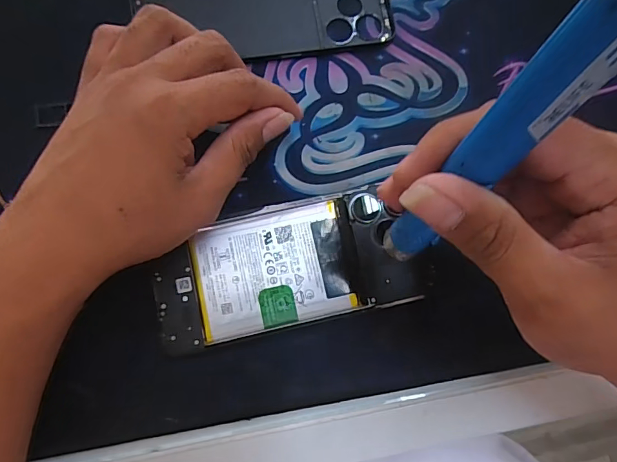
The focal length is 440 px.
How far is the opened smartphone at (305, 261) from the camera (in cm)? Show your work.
Edges: (159, 321), (417, 261)
Actual size across the view ≈ 15.4 cm
Size in the image = √((417 - 159)² + (321 - 261)²) = 265 px
Distance from the camera = focal length × actual size / size in the image = 440 × 15.4 / 265 = 25.6 cm
